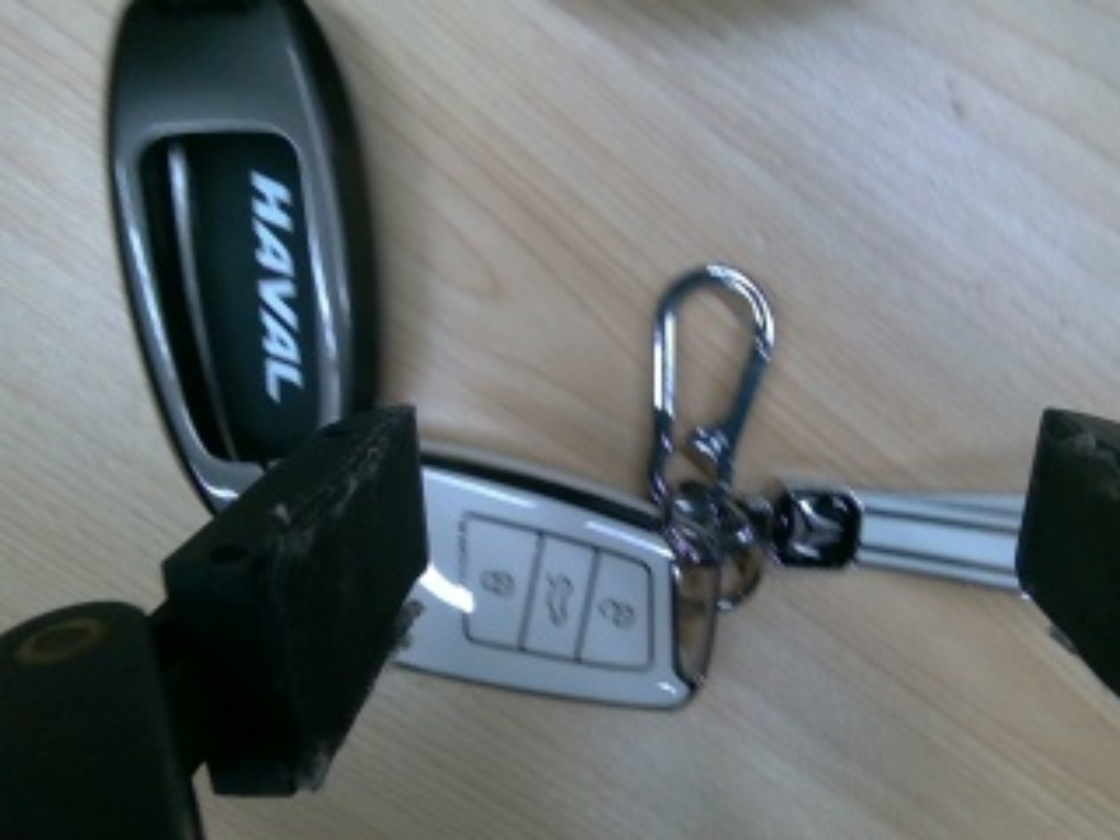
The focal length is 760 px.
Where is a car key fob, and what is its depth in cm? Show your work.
Location: (239, 176)
Opposite edges: (124, 261), (370, 232)
Size in the image = √((370 - 124)² + (261 - 232)²) = 248 px
True size ≈ 3.9 cm
Distance from the camera = focal length · true size / size in the image = 760 · 3.9 / 248 = 12.0 cm
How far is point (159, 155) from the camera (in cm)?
11.9
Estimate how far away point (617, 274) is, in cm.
14.2
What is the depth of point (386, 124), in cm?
13.5
